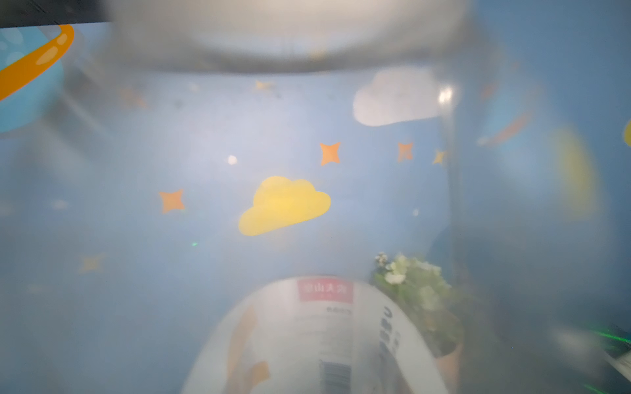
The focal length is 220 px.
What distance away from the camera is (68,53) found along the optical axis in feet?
1.215

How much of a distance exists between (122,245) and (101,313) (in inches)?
5.35

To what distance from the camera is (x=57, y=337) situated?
42.1 cm

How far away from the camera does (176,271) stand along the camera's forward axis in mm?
480

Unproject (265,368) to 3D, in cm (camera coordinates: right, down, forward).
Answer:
(-2.1, 6.5, 10.2)

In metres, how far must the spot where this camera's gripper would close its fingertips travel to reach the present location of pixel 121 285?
0.524

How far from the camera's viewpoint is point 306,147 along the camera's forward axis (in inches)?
21.49

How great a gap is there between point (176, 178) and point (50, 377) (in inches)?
17.00

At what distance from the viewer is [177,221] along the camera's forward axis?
463mm

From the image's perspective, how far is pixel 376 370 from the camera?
0.074 m

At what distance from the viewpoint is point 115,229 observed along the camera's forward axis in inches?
16.81

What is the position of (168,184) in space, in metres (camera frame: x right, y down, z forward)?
(-0.288, -0.063, 0.446)

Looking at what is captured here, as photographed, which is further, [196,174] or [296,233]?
[296,233]

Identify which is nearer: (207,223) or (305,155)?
(207,223)

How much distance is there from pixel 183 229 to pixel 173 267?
0.079 m

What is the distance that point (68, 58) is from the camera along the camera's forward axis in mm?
376

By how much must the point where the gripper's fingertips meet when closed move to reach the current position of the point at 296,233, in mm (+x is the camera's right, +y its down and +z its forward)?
(-35, -11, 480)

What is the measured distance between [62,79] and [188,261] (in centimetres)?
35.8

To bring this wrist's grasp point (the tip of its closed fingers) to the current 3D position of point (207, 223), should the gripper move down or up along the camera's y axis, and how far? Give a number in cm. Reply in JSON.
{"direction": "up", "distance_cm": 3.8}

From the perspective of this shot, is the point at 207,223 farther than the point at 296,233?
No

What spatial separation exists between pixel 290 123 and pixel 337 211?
244 millimetres

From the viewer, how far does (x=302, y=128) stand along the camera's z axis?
0.536 metres

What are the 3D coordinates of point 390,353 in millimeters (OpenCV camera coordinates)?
(33, 53, 93)

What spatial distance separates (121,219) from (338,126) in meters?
0.511
